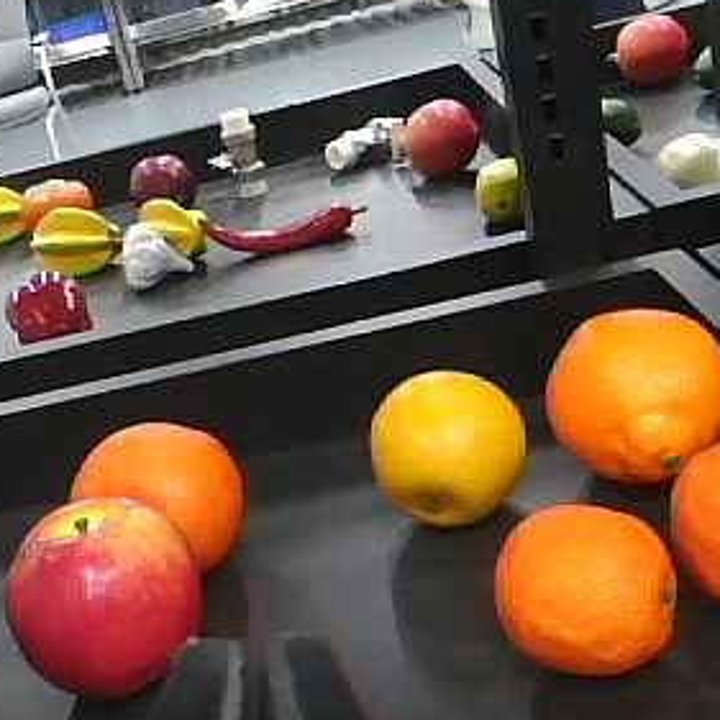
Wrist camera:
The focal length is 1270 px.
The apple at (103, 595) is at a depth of 59.3 centimeters.
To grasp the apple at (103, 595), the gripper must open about 9.3 centimeters.
